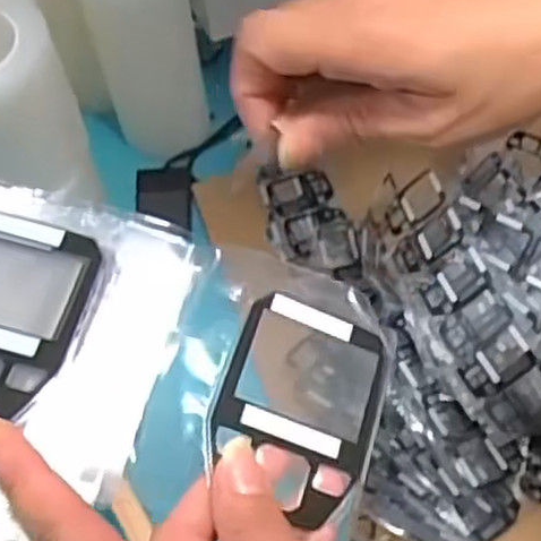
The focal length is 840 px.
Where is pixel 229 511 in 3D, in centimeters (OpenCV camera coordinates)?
(-1.3, 7.5, 25.8)

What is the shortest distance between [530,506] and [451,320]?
209mm

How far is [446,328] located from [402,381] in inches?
2.89

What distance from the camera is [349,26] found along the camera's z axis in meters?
0.29

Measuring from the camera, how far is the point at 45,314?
0.31 meters

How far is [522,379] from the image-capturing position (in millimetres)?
830

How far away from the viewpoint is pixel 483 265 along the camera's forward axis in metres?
0.87

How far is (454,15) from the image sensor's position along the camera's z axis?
28.5cm

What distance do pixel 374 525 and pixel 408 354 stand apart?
7.37 inches

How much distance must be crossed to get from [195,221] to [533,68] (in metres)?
0.81

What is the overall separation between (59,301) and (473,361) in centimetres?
61.0

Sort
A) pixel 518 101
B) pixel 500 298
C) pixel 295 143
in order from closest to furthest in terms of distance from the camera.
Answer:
pixel 518 101 → pixel 295 143 → pixel 500 298

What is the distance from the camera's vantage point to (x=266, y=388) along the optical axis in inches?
35.51

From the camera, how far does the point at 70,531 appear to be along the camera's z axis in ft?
0.77

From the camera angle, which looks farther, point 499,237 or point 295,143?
point 499,237

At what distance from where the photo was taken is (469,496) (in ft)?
2.70

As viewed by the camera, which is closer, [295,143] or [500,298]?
[295,143]

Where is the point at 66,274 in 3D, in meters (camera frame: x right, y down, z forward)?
(-0.076, 0.002, 0.319)

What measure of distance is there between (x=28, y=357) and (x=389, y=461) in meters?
0.61

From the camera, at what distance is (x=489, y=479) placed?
2.744ft

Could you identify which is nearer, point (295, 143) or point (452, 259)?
point (295, 143)

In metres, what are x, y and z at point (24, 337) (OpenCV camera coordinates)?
(-0.087, 0.024, 0.305)

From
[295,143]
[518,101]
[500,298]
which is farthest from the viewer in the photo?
[500,298]
